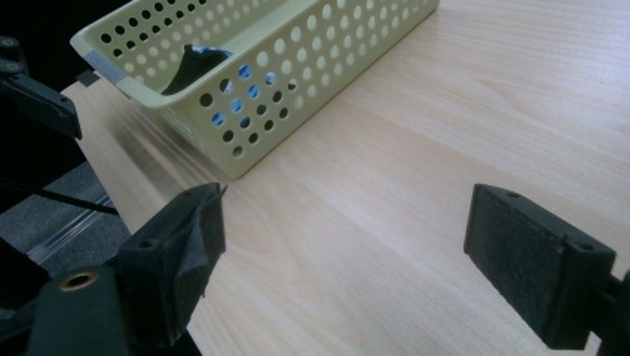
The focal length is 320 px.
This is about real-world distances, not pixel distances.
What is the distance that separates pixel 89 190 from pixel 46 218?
218 millimetres

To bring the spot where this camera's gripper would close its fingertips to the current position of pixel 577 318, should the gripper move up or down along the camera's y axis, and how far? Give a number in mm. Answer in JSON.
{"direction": "down", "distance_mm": 22}

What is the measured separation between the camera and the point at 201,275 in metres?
0.08

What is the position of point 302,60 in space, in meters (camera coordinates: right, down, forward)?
(-0.008, -0.083, 0.227)

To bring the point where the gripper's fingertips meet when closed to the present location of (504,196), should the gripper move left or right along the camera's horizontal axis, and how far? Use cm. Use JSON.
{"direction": "right", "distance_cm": 4.1}

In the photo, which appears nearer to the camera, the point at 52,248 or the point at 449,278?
the point at 449,278

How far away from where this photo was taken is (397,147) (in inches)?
8.75

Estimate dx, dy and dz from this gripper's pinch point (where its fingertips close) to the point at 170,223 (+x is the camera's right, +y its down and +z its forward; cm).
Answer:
(-4.1, 0.3, -4.1)

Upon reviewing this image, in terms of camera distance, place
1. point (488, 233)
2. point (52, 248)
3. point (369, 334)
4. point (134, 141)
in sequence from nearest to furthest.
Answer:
1. point (488, 233)
2. point (369, 334)
3. point (134, 141)
4. point (52, 248)

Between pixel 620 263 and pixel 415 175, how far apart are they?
103mm

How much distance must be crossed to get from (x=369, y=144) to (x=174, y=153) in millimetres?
169

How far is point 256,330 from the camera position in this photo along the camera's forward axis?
0.17 metres

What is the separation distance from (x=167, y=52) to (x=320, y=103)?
19.9 centimetres

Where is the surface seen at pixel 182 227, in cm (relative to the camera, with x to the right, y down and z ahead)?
(-2.9, 1.1, 7.1)

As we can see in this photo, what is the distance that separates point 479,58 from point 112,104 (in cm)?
38.1

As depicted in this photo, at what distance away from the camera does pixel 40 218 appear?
128.1 cm

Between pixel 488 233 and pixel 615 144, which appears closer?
pixel 488 233

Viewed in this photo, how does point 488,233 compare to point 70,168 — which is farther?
point 70,168

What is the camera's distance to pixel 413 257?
0.17m

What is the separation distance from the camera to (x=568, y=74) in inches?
8.83

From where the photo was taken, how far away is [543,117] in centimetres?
20.7

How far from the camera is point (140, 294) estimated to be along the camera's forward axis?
2.45 inches

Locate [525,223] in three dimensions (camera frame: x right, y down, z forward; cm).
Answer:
(4.9, 1.1, 7.4)

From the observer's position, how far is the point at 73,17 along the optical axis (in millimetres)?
994

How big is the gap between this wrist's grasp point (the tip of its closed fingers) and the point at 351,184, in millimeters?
102

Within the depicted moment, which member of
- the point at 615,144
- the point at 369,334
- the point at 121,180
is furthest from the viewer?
the point at 121,180

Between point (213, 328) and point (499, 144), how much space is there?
0.20 metres
